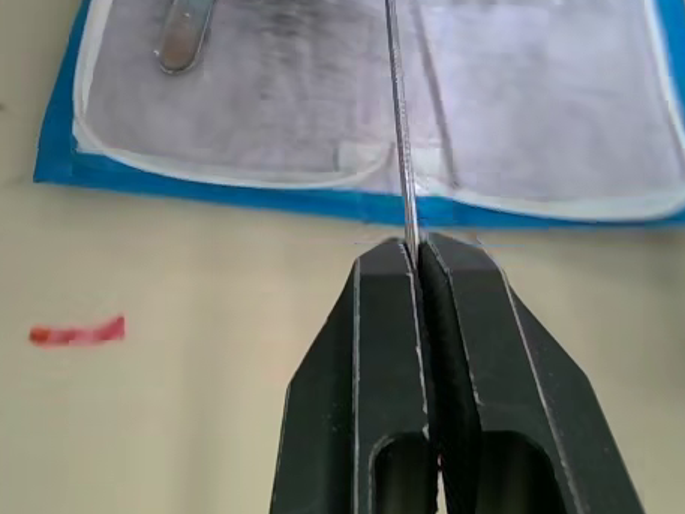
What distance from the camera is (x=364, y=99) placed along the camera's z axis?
0.543 feet

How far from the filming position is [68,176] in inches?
5.80

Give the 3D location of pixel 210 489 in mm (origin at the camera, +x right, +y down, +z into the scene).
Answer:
(-30, 54, 142)

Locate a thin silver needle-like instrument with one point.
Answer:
(399, 110)

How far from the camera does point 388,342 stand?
0.066m

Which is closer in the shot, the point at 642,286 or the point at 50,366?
the point at 50,366

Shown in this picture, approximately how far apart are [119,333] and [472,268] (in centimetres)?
9.9

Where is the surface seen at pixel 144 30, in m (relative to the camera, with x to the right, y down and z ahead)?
(-0.054, -0.062, 0.160)

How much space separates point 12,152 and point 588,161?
0.156m

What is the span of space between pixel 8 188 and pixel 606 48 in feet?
0.581

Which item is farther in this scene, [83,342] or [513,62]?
[513,62]

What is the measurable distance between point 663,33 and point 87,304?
0.193m

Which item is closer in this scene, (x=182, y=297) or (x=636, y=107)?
(x=182, y=297)

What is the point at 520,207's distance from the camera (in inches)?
6.34

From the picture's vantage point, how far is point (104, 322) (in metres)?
0.144

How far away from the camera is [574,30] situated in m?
0.182

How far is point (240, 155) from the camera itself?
154 mm

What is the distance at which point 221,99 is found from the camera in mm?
158
